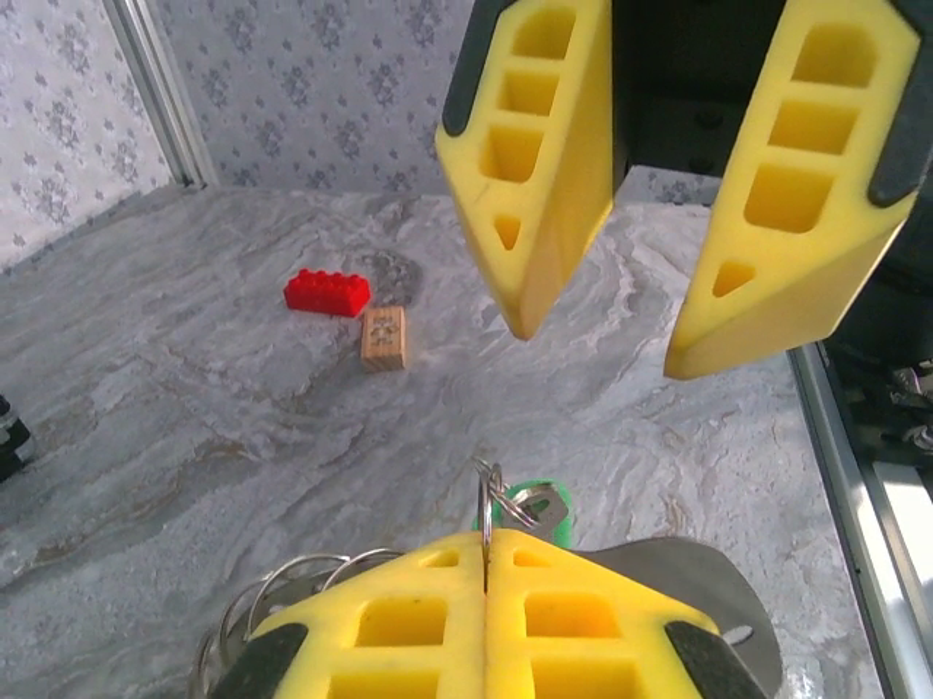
In the robot's view, is the red block located at (318, 291) wider than 2 centimeters? (Y/N)

Y

Quick check: is the tan block located at (384, 324) more than 8 centimeters wide? (Y/N)

N

Tell me which way the red block located at (318, 291) should move sideways to be centred in the frame.

Right

